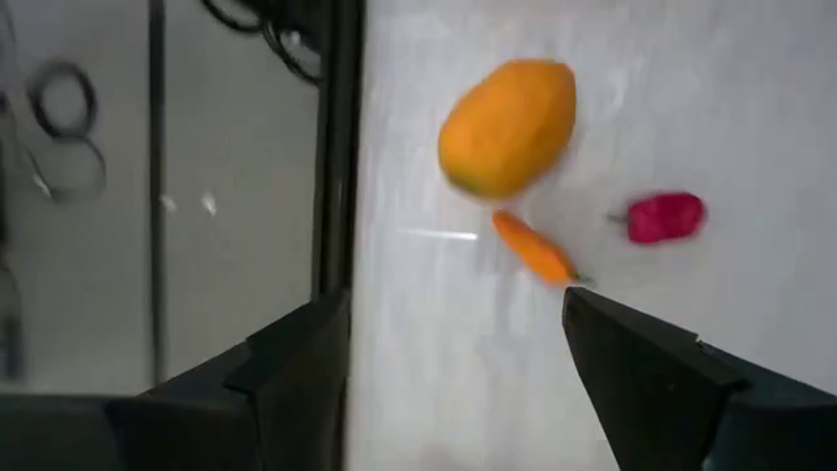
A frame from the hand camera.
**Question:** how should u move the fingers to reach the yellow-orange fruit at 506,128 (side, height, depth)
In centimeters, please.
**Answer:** That's 2.6 centimetres right, 3.8 centimetres up and 8.9 centimetres forward.

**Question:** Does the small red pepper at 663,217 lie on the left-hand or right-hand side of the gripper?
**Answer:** Right, I think.

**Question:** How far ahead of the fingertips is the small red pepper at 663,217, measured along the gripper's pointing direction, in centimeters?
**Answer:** It's 8.6 centimetres.

